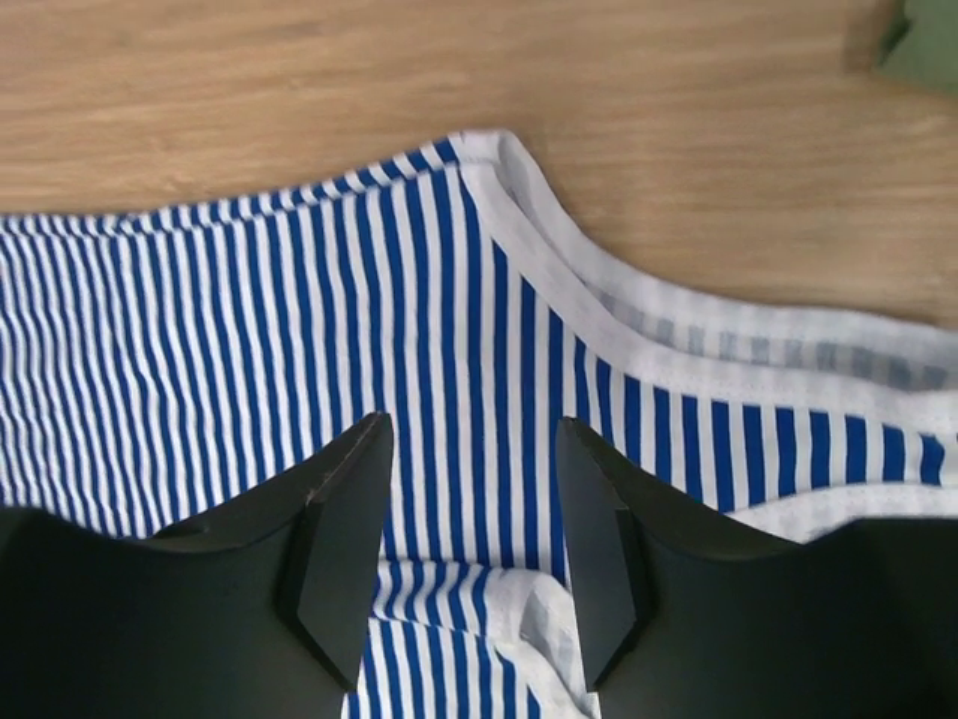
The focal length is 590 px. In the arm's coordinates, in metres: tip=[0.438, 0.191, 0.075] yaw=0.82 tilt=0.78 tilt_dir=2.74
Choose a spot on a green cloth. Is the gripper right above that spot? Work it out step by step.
Green cloth: at (919, 45)
Where the gripper would land: (525, 388)
Offset right in the picture ≈ 0.103 m
Offset up in the picture ≈ 0.098 m
Picture right, in the arm's axes = (cos(yaw), sin(yaw)) = (cos(0.82), sin(0.82)) = (0.682, 0.731)
Picture up, in the arm's axes = (-sin(yaw), cos(yaw)) = (-0.731, 0.682)
Move = offset right × picture right + offset up × picture up = 0.103 × (0.682, 0.731) + 0.098 × (-0.731, 0.682) = (-0.001, 0.142) m
Target = tip + move = (0.438, 0.191) + (-0.001, 0.142) = (0.437, 0.333) m
Distance to move = √((-0.001)² + 0.142²) = 0.142 m
Lined up (within 0.02 m)? 0.142 ≥ 0.02, so no
